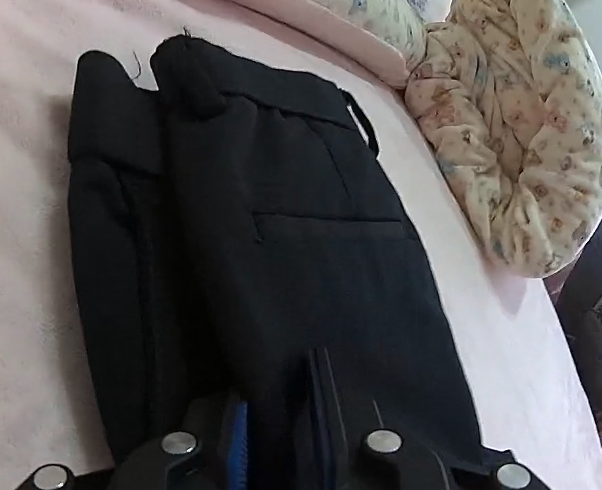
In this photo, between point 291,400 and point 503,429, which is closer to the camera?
point 291,400

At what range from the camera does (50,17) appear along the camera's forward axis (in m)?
0.145

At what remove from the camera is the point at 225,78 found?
5.73 inches

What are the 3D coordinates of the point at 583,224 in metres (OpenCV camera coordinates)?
(0.424, -0.034, 0.533)

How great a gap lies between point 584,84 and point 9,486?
0.719 m

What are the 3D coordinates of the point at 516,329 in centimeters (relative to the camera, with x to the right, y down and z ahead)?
(32.8, 12.6, 57.7)

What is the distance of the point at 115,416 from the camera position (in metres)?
0.098

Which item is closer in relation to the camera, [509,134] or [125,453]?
[125,453]

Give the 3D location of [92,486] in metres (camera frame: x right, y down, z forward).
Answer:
(-0.039, 0.046, 0.064)

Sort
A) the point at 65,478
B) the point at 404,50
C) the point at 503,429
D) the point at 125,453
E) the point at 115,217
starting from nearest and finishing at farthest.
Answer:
the point at 65,478
the point at 125,453
the point at 115,217
the point at 503,429
the point at 404,50

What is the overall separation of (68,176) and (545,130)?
24.57 inches

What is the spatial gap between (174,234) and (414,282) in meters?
0.117

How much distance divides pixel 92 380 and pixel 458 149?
1.982 feet

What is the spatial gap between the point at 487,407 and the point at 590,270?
1499 millimetres

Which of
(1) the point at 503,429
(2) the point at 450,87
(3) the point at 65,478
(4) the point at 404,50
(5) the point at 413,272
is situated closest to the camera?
(3) the point at 65,478

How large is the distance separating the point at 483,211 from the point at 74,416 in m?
0.587

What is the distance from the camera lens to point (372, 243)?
7.09 inches

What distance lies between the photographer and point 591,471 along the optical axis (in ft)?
2.371

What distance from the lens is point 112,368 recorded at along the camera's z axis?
4.00 inches

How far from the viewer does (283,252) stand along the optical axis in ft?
0.453

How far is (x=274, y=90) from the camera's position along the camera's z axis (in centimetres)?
17.1

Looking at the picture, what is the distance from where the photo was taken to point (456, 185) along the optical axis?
1.948ft

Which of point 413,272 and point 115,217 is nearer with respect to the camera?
point 115,217
